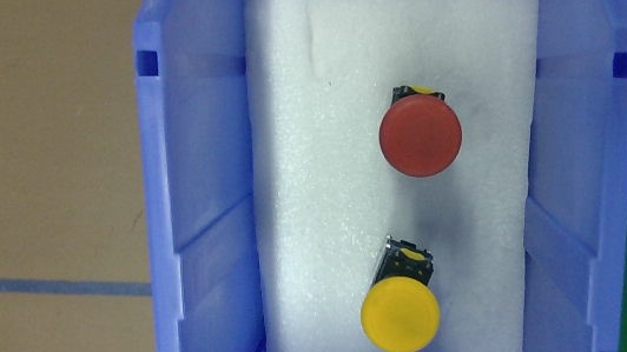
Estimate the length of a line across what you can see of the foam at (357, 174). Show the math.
Real size ≈ 16.2 cm
Edges: (255, 174), (526, 174)
Size in pixels = 526 - 255 = 271 px
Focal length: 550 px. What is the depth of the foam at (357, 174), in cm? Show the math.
Distance = focal length · real size / size in pixels = 550 · 16.2 / 271 = 32.9 cm
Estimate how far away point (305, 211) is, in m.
0.329
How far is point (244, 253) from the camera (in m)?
0.316
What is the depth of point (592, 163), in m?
0.231
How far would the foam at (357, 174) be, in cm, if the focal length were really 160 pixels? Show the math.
Distance = focal length · real size / size in pixels = 160 · 16.2 / 271 = 9.6 cm
